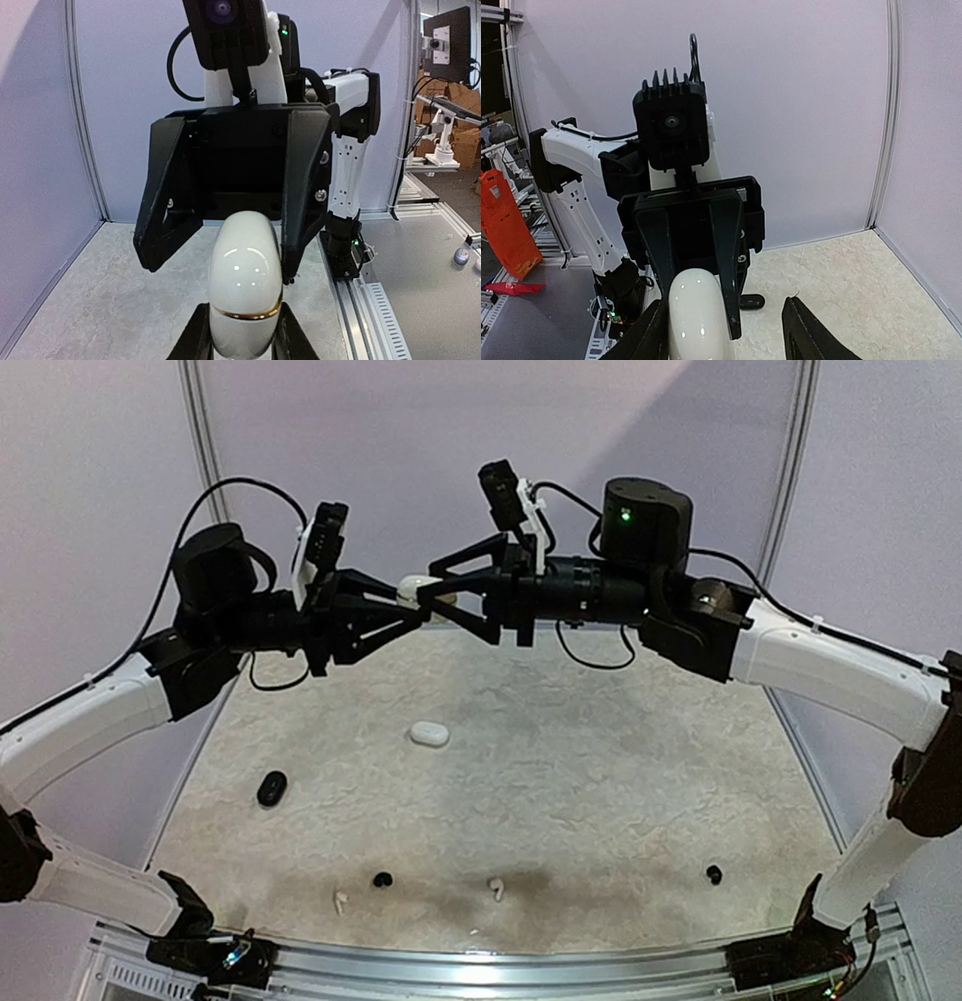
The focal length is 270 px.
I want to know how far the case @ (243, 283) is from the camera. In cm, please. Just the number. 6.9
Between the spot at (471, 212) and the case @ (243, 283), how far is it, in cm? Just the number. 304.9
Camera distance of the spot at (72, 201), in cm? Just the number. 73.1
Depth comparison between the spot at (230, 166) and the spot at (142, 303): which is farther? spot at (142, 303)
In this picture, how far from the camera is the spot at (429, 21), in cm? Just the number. 60.7
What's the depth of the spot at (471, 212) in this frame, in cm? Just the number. 200.4
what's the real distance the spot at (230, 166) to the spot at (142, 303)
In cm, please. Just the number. 52.8
